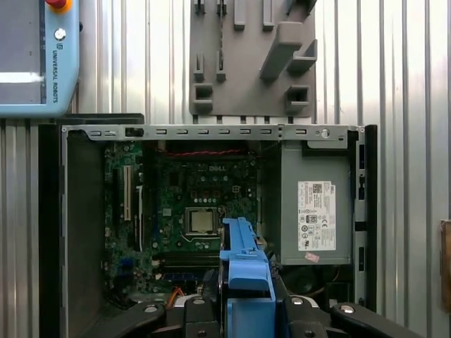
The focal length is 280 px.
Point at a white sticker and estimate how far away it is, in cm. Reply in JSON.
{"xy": [317, 227], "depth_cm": 31.1}
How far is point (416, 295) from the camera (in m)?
0.469
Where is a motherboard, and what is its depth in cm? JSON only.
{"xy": [168, 200], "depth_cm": 44.7}
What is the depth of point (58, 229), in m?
0.292
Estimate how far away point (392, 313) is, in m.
0.468
